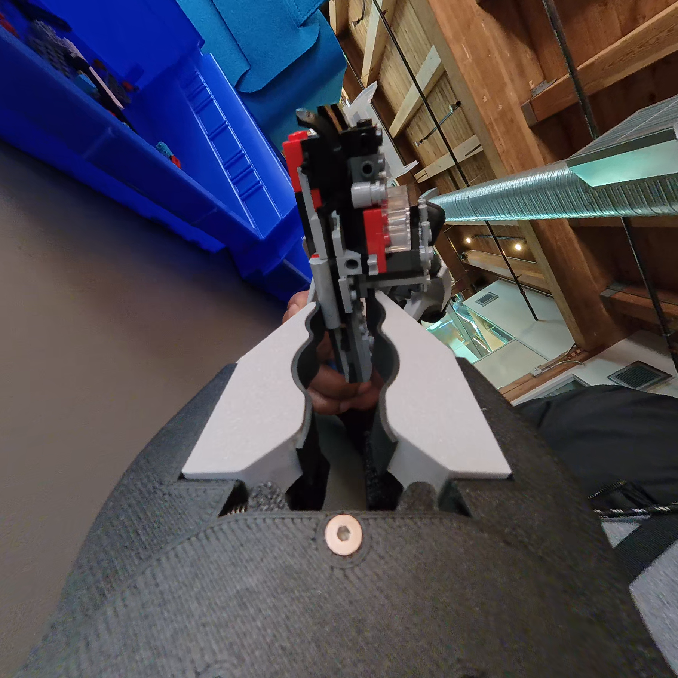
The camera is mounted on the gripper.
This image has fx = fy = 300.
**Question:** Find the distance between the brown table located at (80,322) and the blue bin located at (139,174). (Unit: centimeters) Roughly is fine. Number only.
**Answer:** 10

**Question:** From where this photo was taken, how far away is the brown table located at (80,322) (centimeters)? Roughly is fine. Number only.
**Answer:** 14

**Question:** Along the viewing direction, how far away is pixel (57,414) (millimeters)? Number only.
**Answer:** 110

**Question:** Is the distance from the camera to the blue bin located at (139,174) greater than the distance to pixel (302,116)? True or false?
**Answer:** true

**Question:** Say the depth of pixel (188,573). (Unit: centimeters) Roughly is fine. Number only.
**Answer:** 5

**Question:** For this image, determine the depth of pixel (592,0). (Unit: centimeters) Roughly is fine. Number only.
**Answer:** 222

